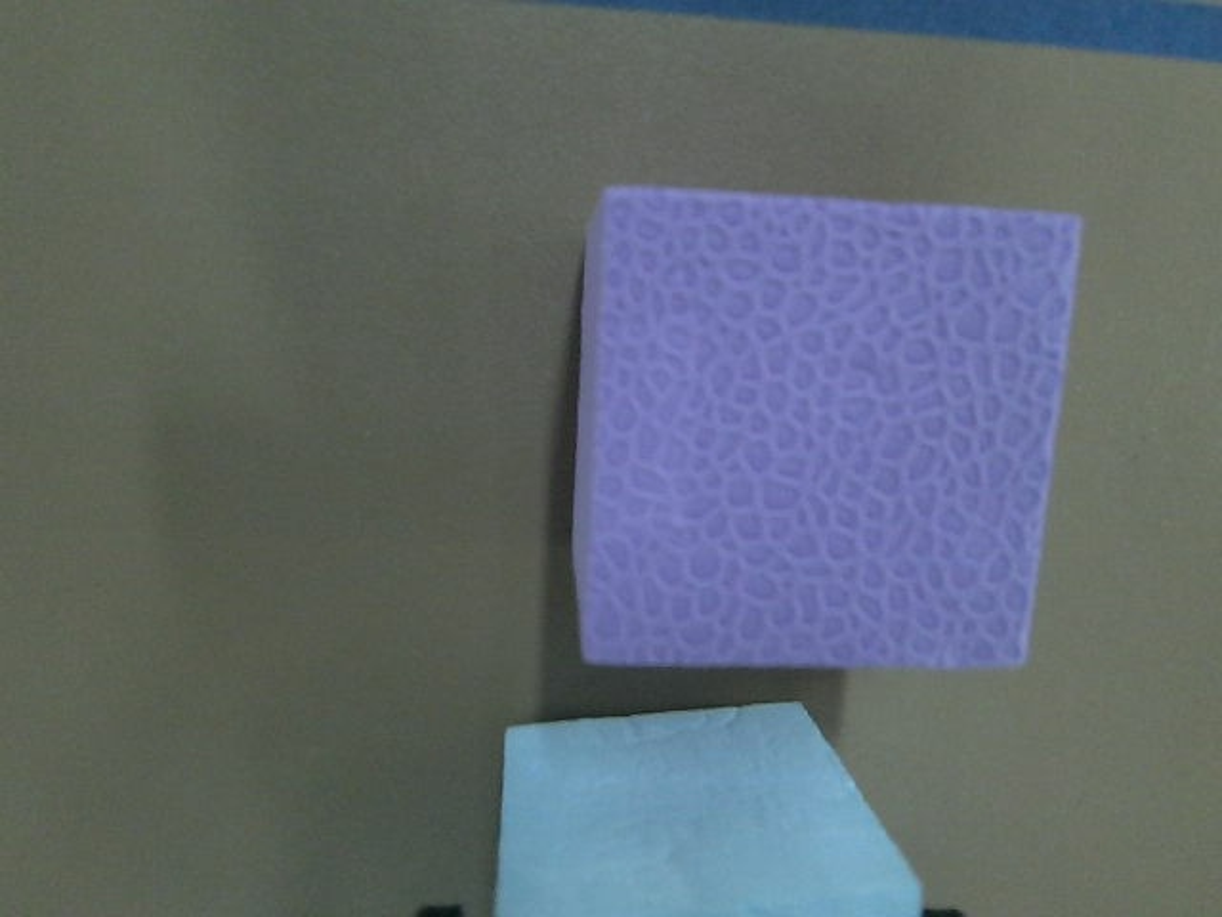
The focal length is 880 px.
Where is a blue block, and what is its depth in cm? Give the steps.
Position in the image: (688, 810)
Edges: (501, 810), (871, 810)
Apparent size = 871 − 501 = 370 px
Real size ≈ 6.0 cm
Depth = focal length × real size / apparent size = 880 × 6.0 / 370 = 14.3 cm
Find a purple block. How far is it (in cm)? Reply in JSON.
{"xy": [820, 440], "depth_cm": 11.2}
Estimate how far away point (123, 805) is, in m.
0.177
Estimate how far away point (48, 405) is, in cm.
16.2
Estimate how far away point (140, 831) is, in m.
0.178
